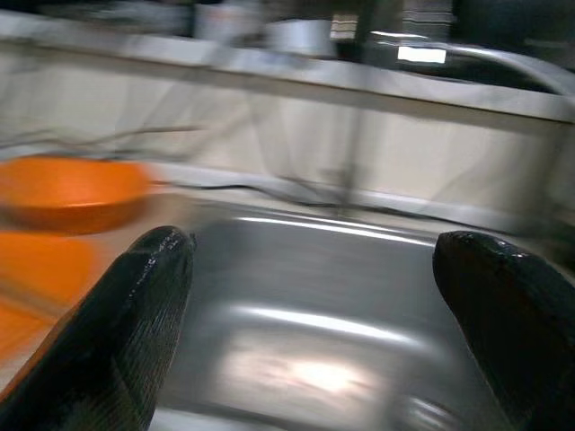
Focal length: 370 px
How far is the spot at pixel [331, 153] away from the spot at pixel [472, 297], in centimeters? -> Roughly 53.4 centimeters in a straight line.
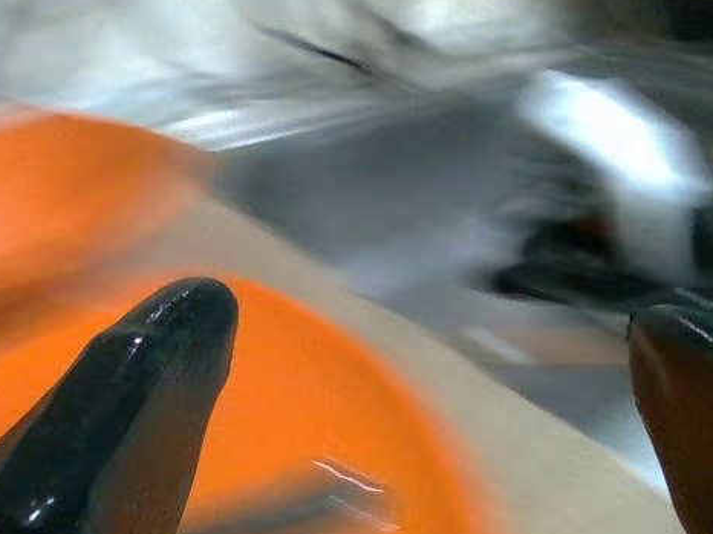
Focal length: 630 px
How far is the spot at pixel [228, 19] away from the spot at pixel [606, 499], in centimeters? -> Roughly 48.9 centimeters in a straight line.
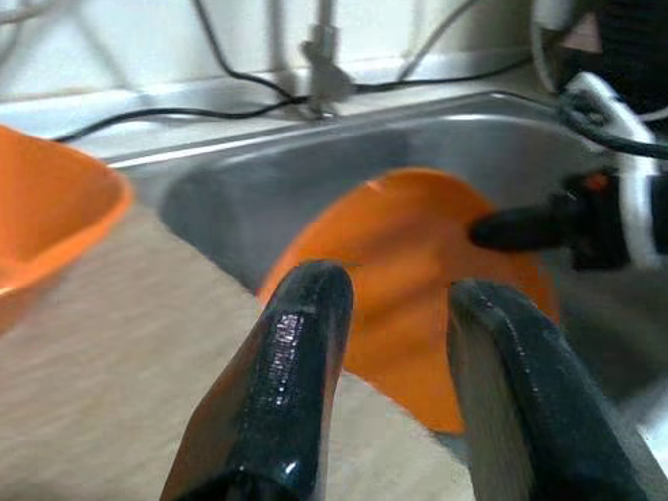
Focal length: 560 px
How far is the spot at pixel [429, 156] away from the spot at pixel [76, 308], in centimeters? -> Roughly 42.7 centimeters in a straight line.
